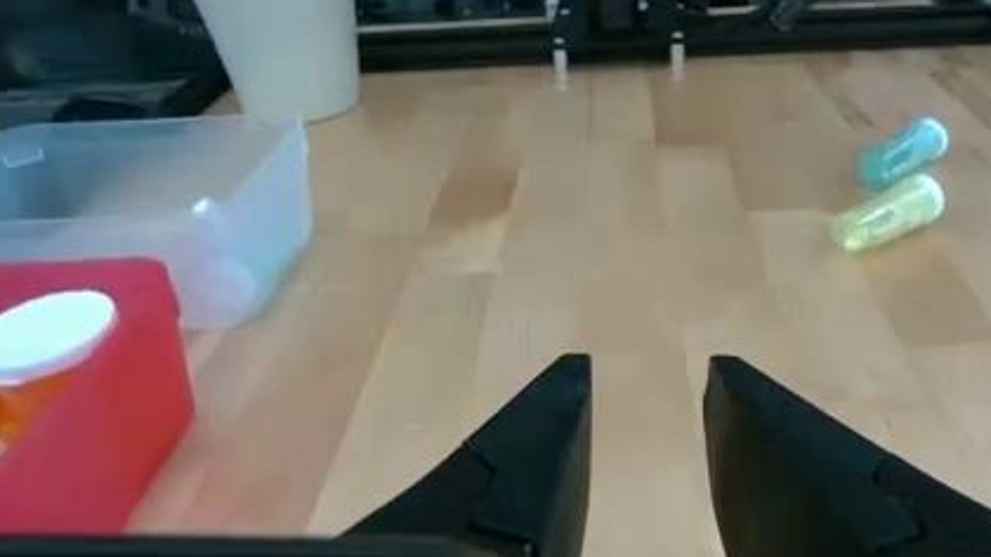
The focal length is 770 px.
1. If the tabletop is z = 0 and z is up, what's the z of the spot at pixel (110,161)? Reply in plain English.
Relative to the tabletop, the height of the spot at pixel (110,161) is 4.2 centimetres.
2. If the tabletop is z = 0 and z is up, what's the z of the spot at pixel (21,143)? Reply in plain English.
The spot at pixel (21,143) is 5.7 centimetres above the tabletop.
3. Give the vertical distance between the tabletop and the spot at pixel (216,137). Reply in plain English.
Measured up from the tabletop, the spot at pixel (216,137) is at 5.2 centimetres.
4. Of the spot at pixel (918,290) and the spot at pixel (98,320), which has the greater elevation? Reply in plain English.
Of the spot at pixel (918,290) and the spot at pixel (98,320), the spot at pixel (98,320) is higher.
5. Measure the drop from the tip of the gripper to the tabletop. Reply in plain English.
To bring its tips level with the tabletop, the hand must descend 13.1 centimetres.
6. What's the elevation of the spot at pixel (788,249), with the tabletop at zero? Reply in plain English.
Relative to the tabletop, the height of the spot at pixel (788,249) is 0.0 centimetres.
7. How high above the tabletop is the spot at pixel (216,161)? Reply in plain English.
Relative to the tabletop, the height of the spot at pixel (216,161) is 3.8 centimetres.
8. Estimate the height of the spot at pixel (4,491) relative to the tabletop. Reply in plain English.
Relative to the tabletop, the height of the spot at pixel (4,491) is 5.4 centimetres.
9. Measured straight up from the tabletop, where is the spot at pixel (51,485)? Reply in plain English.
Relative to the tabletop, the height of the spot at pixel (51,485) is 4.4 centimetres.
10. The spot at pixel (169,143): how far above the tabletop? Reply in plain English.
Measured up from the tabletop, the spot at pixel (169,143) is at 4.9 centimetres.
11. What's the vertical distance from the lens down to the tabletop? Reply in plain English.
The camera is 20.5 centimetres above the tabletop.
